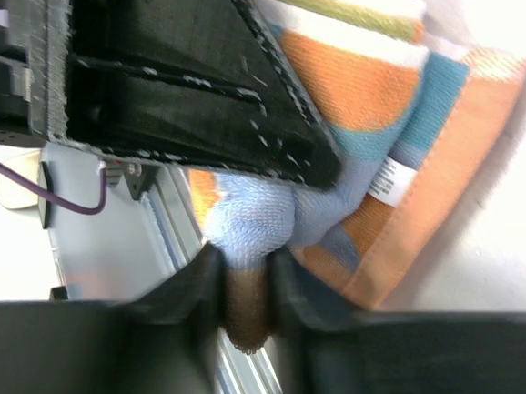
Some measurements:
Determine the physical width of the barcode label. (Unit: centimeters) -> 1.1 cm
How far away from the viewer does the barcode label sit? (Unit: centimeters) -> 12.0 cm
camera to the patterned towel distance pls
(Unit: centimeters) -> 11.2 cm
